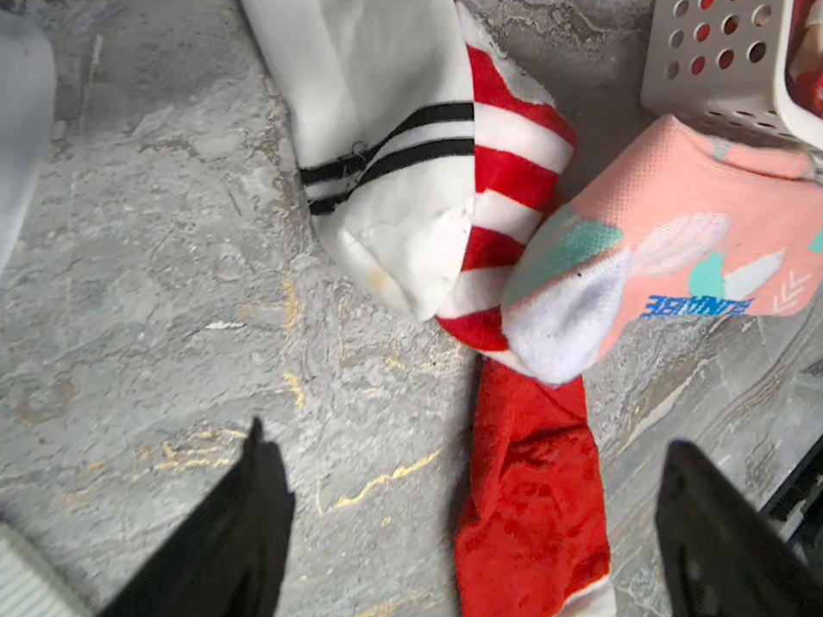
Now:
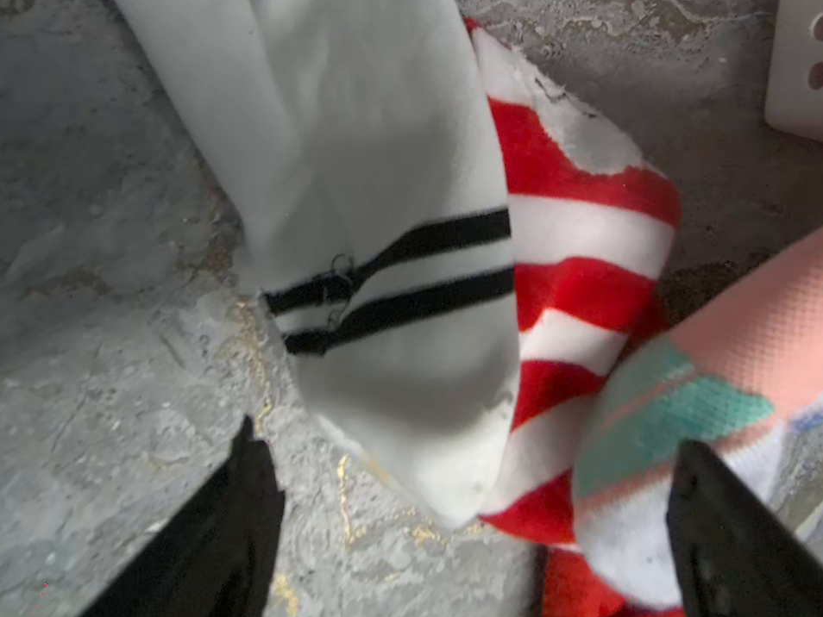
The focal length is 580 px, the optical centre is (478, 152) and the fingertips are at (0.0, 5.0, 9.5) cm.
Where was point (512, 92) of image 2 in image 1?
[477, 42]
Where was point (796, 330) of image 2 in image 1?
[636, 183]
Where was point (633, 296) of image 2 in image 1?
[545, 185]
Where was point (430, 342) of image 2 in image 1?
[422, 178]
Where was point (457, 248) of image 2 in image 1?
[440, 122]
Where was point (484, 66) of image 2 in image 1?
[462, 23]
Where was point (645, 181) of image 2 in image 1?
[555, 114]
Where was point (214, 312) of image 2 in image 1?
[264, 180]
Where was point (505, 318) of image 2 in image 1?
[467, 169]
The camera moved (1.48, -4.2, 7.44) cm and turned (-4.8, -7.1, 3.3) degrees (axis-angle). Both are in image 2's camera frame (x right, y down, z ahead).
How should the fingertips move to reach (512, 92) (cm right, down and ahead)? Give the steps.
Match in image 1: (477, 42)
Lens distortion: small
Corrected for the turn = (477, 42) rotated by (4.8, 7.1, -3.3) degrees = (542, -12)
Parallax in y = -12 - 92 = -104 px
Pixels from centre = -12 - 152 = -164 px
Depth = (focal length * move down - pixels from centre * move ahead) / parallax = (580 * (-4.2) - (-164) * 7.44) / (-104) = (-2436 - (-1220.16)) / (-104) = -1215.84 / (-104) = 11.7 cm
Right of the camera = (x - centre x) * depth / focal length = (512 - 478) * 11.7 / 580 = 0.7 cm
Down from the camera = (y - centre y) * depth / focal length = (92 - 152) * 11.7 / 580 = -1.2 cm
Offset = (right, down, depth) - fingertips = (0.7, -1.2, 11.7) - (0.0, 5.0, 9.5) = (0.7, -6.2, 2.2) cm
Between the fingers? no
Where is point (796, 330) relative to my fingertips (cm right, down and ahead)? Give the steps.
Match in image 1: (636, 183)
Lens distortion: small
Corrected for the turn = (636, 183) rotated by (4.8, 7.1, -3.3) degrees = (716, 123)
Parallax in y = 123 - 330 = -207 px
Pixels from centre = 123 - 152 = -29 px
Depth = (focal length * move down - pixels from centre * move ahead) / parallax = (580 * (-4.2) - (-29) * 7.44) / (-207) = (-2436 - (-215.76)) / (-207) = -2220.24 / (-207) = 10.7 cm
Right of the camera: about 5.9 cm
Down from the camera: about 3.1 cm
Offset = (right, down, depth) - fingertips = (5.9, 3.1, 10.7) - (0.0, 5.0, 9.5) = (5.9, -1.9, 1.2) cm
Between the fingers? no
